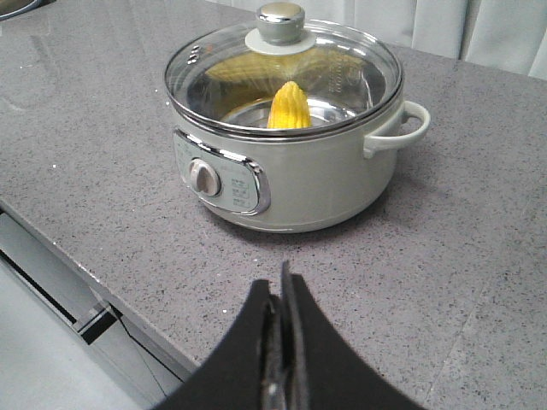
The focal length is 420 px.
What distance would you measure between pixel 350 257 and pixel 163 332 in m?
0.192

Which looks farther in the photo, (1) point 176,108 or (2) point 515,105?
(2) point 515,105

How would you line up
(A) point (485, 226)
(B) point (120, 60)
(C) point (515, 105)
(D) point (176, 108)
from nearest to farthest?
(D) point (176, 108) < (A) point (485, 226) < (C) point (515, 105) < (B) point (120, 60)

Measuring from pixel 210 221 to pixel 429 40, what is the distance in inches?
20.01

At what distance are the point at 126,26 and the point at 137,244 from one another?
64.3cm

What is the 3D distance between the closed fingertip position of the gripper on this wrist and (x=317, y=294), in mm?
288

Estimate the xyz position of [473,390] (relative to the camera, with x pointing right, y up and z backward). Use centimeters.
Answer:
(15.4, -14.9, -32.4)

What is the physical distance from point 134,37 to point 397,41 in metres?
0.523

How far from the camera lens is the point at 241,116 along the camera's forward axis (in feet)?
1.734

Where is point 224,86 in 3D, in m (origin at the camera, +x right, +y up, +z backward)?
(-0.056, 0.130, -0.506)

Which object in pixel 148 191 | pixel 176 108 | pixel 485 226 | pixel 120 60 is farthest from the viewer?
pixel 120 60

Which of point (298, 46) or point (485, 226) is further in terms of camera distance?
point (485, 226)

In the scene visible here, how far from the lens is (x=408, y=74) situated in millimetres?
685

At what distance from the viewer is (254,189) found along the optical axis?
0.379 metres

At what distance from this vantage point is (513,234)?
432mm

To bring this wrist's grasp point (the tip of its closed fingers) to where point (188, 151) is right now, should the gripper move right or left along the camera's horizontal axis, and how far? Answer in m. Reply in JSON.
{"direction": "left", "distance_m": 0.081}

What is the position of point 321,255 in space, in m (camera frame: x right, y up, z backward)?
(0.052, -0.062, -0.428)

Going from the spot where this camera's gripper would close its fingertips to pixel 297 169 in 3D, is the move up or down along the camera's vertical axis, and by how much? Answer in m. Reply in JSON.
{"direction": "up", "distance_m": 0.054}

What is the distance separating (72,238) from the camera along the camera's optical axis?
46.8 cm

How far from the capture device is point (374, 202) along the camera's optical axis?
47.8 cm

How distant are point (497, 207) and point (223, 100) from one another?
0.334 m

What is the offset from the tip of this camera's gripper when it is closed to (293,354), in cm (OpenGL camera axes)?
(0.1, 0.1, 3.4)

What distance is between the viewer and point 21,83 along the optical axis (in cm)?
75.3

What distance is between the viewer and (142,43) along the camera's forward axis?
84.8cm

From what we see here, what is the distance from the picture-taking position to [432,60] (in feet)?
2.349

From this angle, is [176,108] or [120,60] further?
[120,60]

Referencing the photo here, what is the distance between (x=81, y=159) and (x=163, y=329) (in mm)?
305
